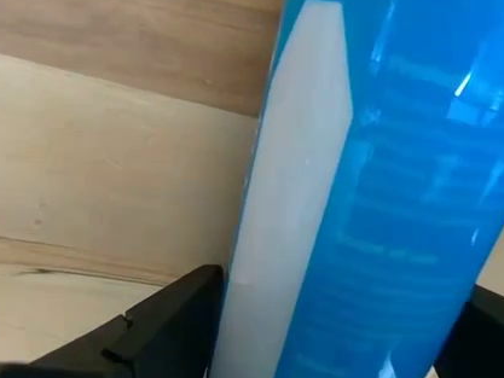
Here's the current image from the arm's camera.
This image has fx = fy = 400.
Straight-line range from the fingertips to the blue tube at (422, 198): 5.2 centimetres.
